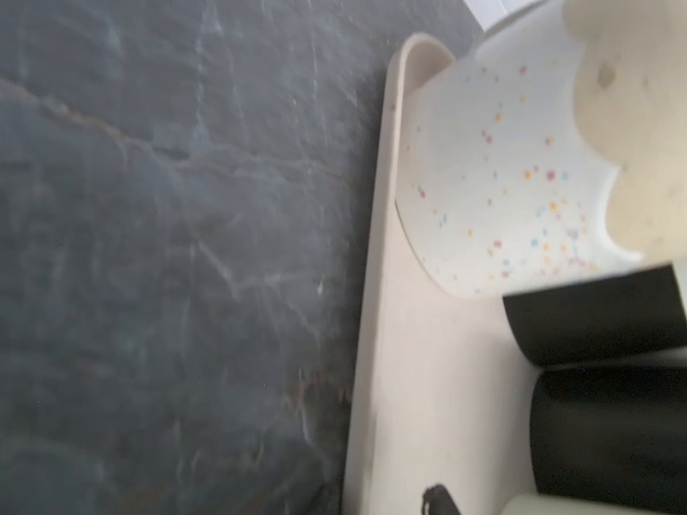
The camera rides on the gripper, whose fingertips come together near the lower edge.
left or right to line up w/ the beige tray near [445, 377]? Right for the beige tray near [445, 377].
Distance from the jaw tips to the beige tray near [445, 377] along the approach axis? Roughly 2.1 inches ahead of the tips.
